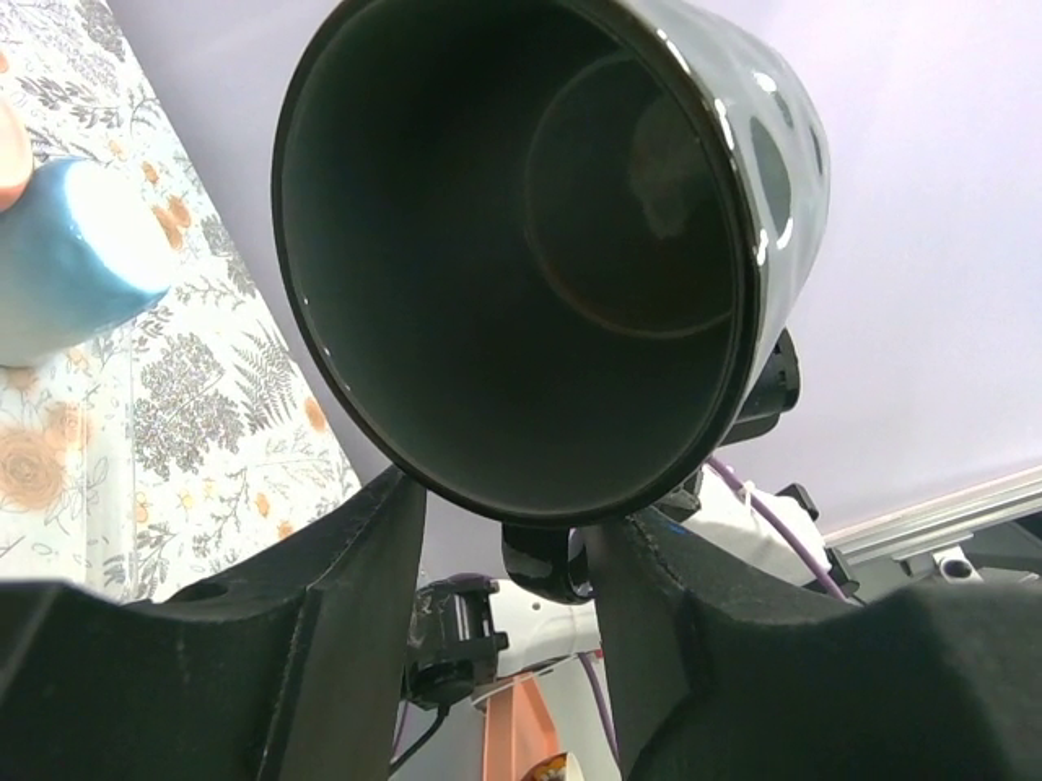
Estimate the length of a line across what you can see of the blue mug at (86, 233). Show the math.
Actual size ≈ 9.2 cm
Edges: (86, 160), (86, 340)
Apparent size = 340 - 160 = 180 px
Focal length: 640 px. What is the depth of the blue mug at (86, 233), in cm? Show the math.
Depth = focal length × actual size / apparent size = 640 × 9.2 / 180 = 32.7 cm
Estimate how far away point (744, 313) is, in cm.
8.3
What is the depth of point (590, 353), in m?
0.154
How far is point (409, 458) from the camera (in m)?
0.122
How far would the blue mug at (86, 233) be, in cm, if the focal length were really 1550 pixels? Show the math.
Depth = focal length × actual size / apparent size = 1550 × 9.2 / 180 = 79.2 cm
